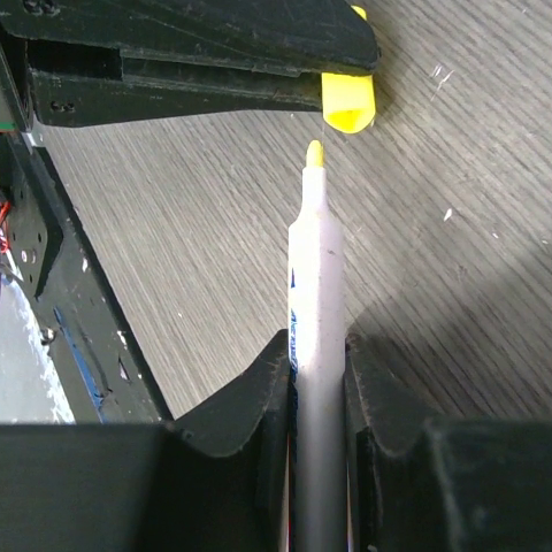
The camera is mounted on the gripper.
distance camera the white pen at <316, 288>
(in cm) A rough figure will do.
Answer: 11cm
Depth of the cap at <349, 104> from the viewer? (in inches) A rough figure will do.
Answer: 5in
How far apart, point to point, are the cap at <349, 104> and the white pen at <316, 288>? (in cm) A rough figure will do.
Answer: 5cm
